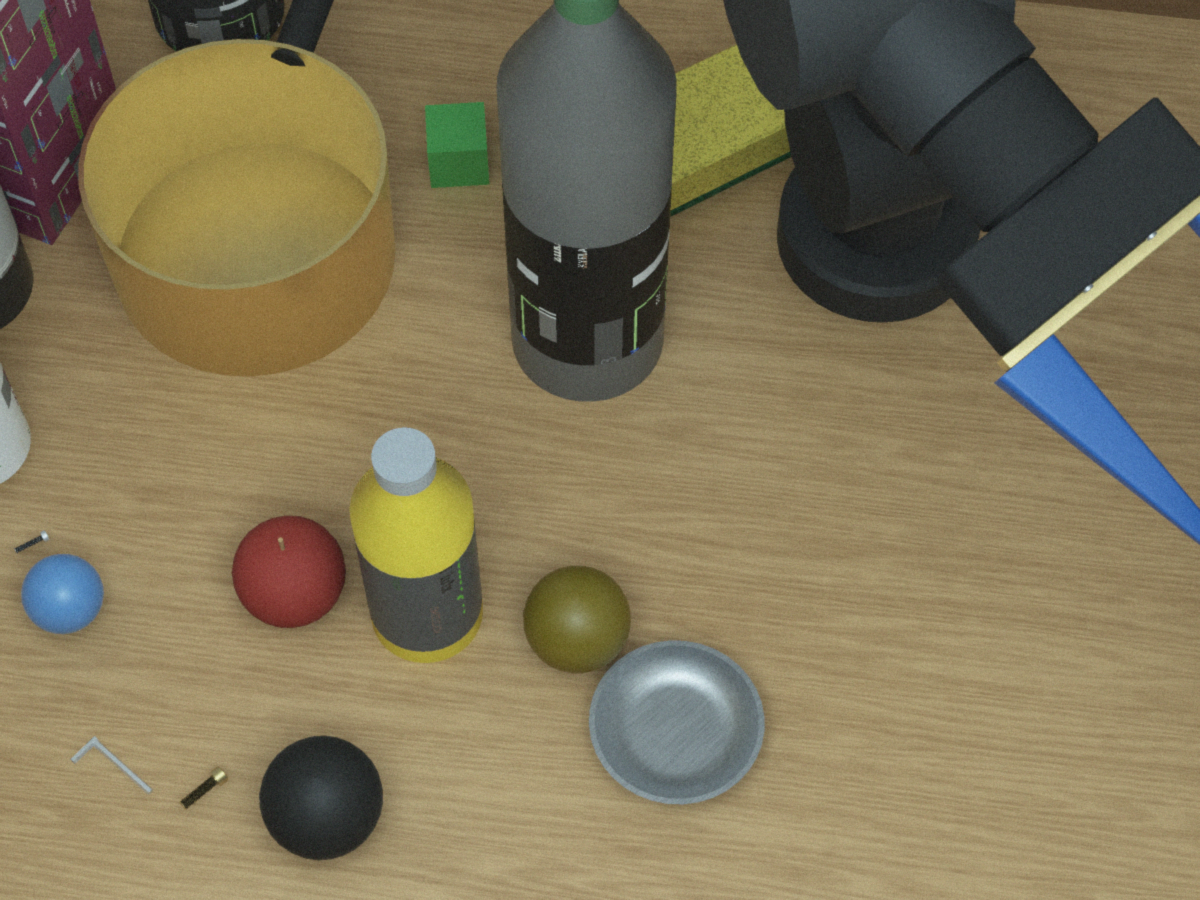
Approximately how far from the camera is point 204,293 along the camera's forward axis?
1.21m

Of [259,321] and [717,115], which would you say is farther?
[717,115]

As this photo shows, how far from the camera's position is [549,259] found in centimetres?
116.7

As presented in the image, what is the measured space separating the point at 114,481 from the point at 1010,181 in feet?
1.89

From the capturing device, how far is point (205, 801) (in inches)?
46.08

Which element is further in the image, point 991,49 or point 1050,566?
point 1050,566

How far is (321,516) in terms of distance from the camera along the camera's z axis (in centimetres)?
125.1

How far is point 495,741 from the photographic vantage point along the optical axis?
1187 mm

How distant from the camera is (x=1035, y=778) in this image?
1178 mm

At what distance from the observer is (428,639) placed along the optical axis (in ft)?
3.88

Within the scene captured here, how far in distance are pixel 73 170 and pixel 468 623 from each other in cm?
37.5

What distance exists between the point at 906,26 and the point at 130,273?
50.2cm

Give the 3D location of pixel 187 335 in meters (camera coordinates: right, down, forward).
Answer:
(-0.230, -0.064, 1.262)

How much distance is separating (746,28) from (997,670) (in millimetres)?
416

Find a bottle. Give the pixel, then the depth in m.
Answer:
(417, 549), 1.098 m

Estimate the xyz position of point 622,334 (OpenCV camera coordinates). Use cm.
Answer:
(1.2, -6.3, 123.2)

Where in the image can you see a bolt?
[205, 787]

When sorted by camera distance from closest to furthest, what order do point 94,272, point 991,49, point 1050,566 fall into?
point 991,49 < point 1050,566 < point 94,272

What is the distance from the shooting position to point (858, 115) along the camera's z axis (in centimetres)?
119.5
